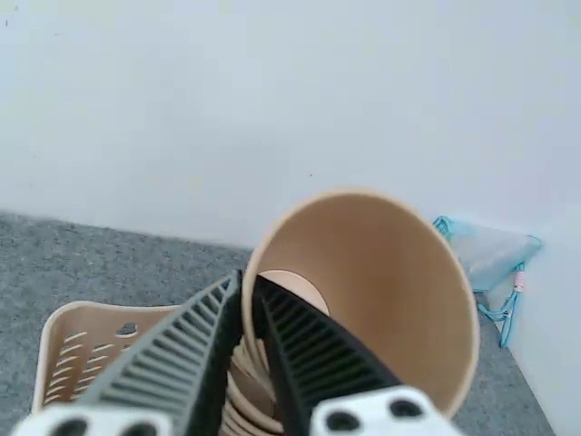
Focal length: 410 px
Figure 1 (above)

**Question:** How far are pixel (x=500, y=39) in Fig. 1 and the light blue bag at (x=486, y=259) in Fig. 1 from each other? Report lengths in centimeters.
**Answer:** approx 35.5 centimeters

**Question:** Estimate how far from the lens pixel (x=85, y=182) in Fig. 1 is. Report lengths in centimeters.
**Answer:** About 36.3 centimeters from the camera.

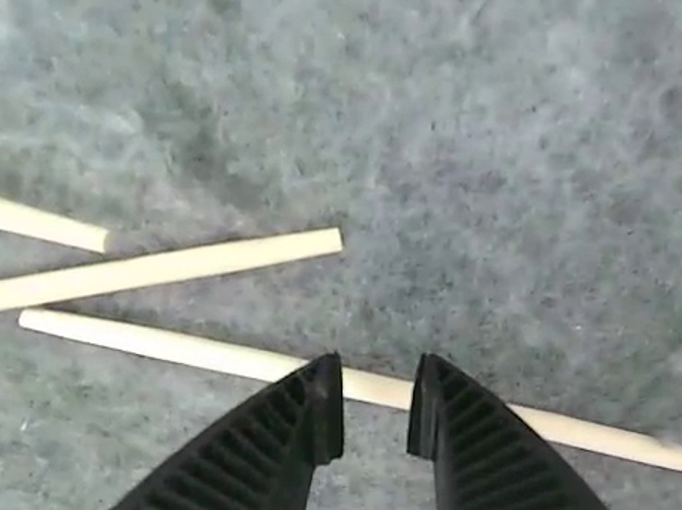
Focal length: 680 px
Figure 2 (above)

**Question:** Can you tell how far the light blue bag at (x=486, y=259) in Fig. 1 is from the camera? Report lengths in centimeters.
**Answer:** Looks like 62.4 centimeters.

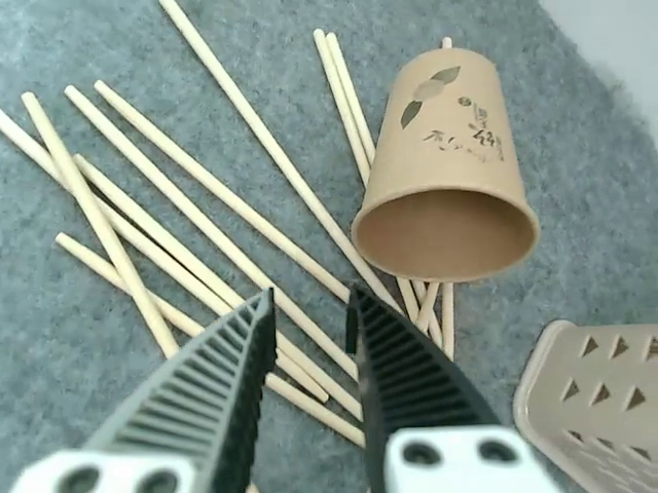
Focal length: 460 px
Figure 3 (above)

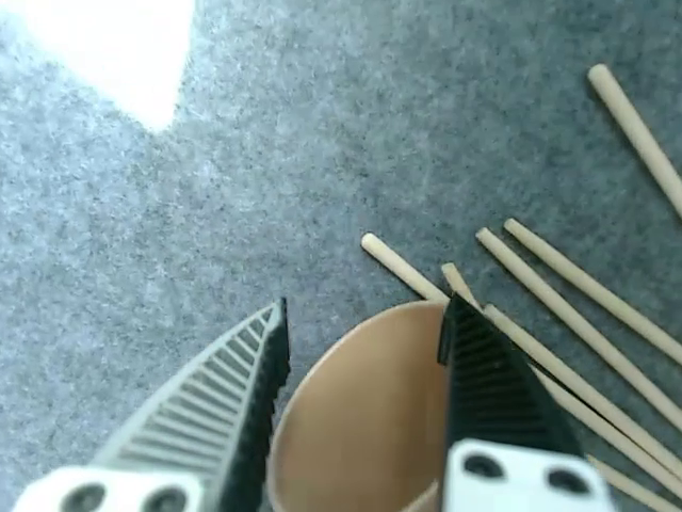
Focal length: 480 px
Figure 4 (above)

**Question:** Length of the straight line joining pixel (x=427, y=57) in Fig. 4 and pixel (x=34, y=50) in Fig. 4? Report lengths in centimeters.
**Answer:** Looks like 11.7 centimeters.

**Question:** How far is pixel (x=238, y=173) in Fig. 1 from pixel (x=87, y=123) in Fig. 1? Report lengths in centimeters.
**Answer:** Approximately 14.0 centimeters.

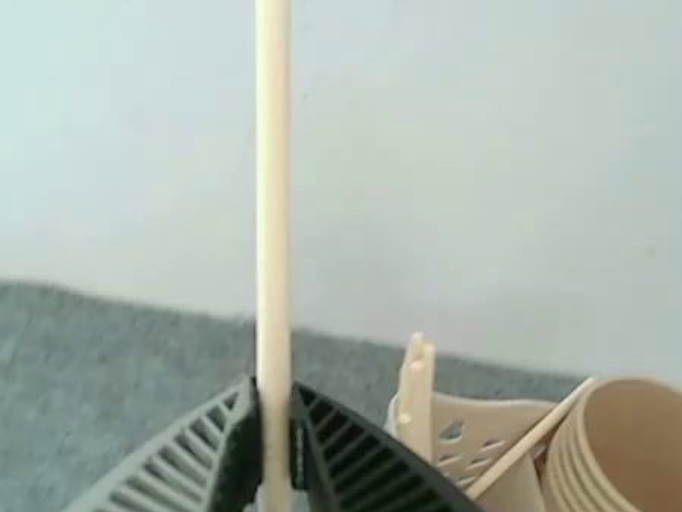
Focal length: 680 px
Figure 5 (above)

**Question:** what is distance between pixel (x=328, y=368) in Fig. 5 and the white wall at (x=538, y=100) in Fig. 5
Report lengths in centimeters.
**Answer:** approx 22.8 centimeters

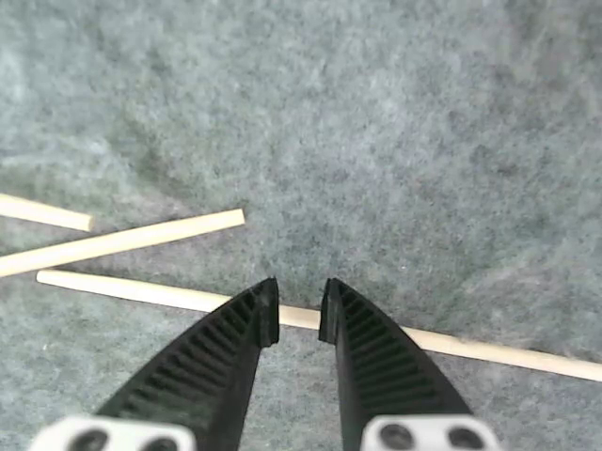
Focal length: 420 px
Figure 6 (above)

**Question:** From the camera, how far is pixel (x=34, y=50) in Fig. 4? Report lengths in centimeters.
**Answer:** Roughly 14.2 centimeters.

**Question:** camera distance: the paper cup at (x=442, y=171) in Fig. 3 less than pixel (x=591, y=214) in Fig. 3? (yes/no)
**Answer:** yes

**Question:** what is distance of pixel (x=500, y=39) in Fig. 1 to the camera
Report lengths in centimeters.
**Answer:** Close to 36.8 centimeters.

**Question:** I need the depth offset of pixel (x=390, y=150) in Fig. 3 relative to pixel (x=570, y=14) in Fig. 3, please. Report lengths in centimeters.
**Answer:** I'd say -11.2 centimeters.

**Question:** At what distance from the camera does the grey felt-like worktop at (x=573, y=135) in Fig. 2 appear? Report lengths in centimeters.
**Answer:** Roughly 12.7 centimeters from the viewpoint.

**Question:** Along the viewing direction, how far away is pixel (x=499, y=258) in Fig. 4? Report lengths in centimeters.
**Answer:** The camera is 15.8 centimeters from pixel (x=499, y=258) in Fig. 4.

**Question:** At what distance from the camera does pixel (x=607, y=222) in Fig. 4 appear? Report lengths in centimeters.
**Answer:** That's 16.0 centimeters.

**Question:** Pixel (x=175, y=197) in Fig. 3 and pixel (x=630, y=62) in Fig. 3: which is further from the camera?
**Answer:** Pixel (x=630, y=62) in Fig. 3 lies farther out.

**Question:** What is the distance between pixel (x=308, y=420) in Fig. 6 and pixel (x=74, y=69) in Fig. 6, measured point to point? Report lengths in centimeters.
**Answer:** approx 13.0 centimeters

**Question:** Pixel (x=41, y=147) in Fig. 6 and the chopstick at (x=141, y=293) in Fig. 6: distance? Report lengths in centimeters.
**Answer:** About 5.0 centimeters.

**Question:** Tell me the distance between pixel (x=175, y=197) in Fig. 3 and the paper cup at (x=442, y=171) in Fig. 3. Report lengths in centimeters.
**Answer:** Estimated: 10.5 centimeters.

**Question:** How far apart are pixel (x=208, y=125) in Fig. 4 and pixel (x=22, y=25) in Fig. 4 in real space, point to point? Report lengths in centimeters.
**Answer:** I'd say 6.0 centimeters.

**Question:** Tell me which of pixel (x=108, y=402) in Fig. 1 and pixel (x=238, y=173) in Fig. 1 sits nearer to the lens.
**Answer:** It looks like pixel (x=108, y=402) in Fig. 1 is nearer.

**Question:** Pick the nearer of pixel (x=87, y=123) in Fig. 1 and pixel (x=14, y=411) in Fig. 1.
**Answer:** It looks like pixel (x=14, y=411) in Fig. 1 is nearer.

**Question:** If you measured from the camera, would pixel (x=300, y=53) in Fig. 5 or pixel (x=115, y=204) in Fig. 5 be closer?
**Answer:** pixel (x=300, y=53) in Fig. 5

